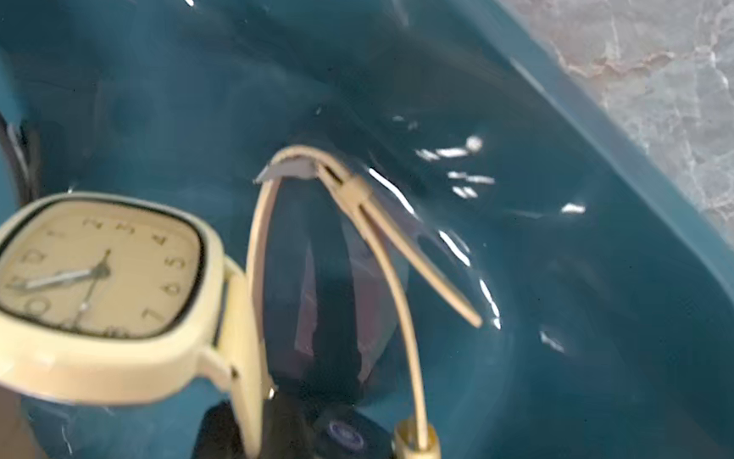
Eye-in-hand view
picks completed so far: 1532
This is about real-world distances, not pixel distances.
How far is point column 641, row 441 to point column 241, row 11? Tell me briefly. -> Around 12.1 centimetres.
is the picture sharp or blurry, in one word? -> blurry
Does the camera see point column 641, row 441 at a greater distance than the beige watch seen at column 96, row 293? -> yes
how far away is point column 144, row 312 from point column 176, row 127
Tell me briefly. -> approx 6.8 centimetres
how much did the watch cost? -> i can't tell the price of the watch from a photo.
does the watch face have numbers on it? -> yes, there are numbers around the dial.
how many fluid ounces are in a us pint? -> there are 16 us fluid ounces in a us pint.
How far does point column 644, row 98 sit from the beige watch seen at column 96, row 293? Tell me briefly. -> That's roughly 17.1 centimetres.
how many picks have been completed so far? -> 1532 picks have been completed so far.
